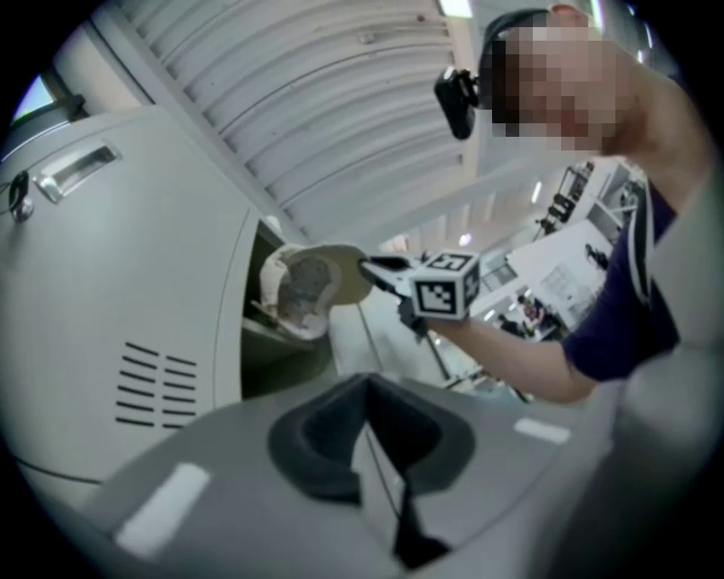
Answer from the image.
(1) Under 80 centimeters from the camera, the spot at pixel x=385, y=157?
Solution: No
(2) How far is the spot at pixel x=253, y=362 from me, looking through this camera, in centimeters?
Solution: 39.6 centimeters, roughly.
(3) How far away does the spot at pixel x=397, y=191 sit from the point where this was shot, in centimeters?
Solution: About 150.9 centimeters from the camera.
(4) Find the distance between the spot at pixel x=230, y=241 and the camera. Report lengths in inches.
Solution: 8.7 inches.
